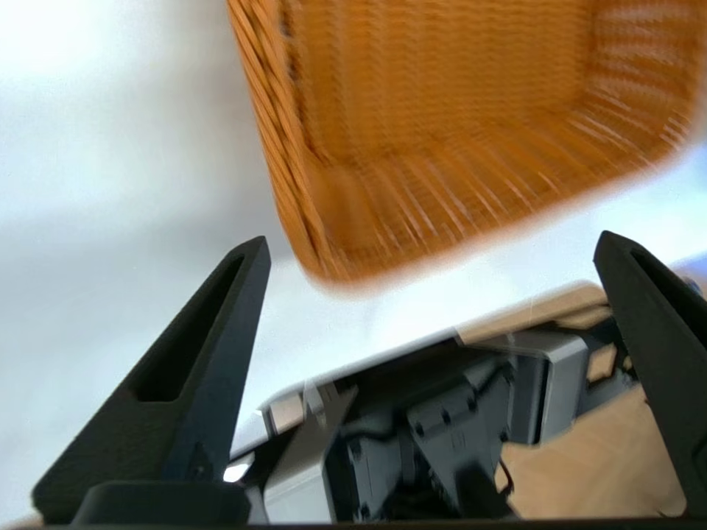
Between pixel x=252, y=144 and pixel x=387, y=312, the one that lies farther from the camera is pixel x=387, y=312.
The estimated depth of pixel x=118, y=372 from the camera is 0.309m.
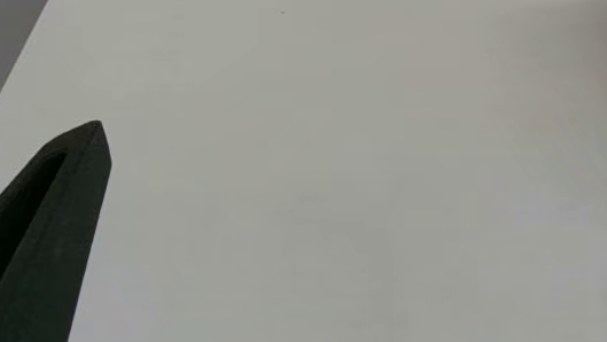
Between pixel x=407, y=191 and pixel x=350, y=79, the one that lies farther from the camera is pixel x=350, y=79.
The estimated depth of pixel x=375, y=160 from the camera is 0.412m.
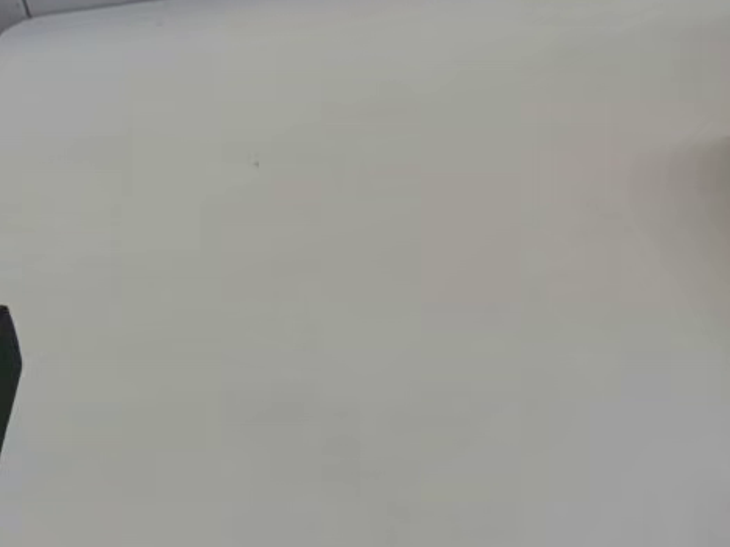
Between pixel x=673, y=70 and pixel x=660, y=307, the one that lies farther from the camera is pixel x=673, y=70.
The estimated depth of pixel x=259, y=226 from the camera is 0.494m.
